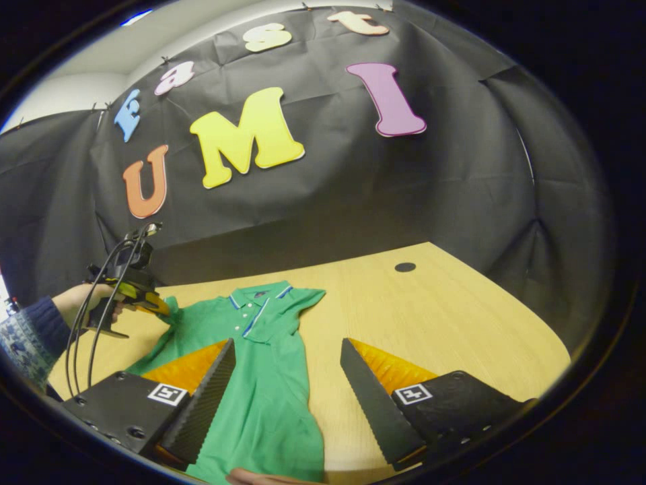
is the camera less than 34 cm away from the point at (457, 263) No
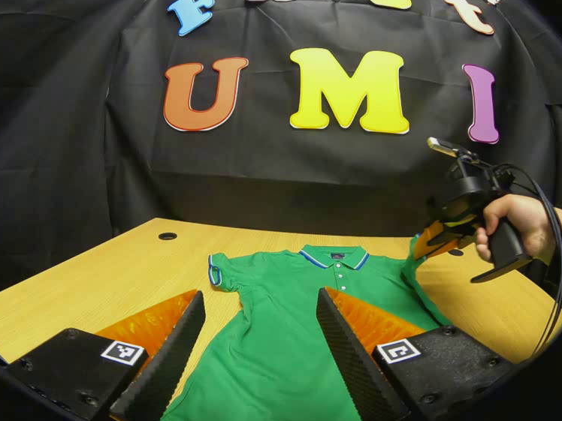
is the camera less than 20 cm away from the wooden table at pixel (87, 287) No
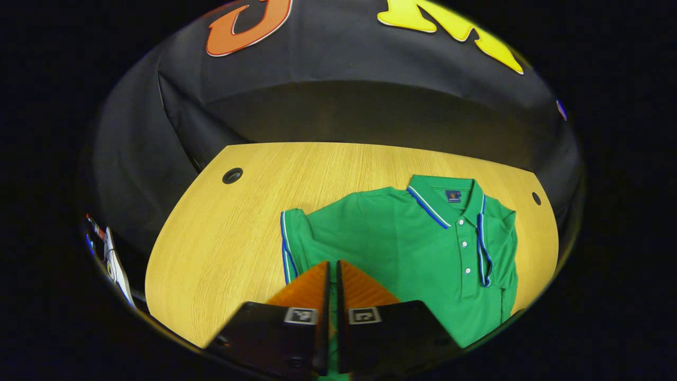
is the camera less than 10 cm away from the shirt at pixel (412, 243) No
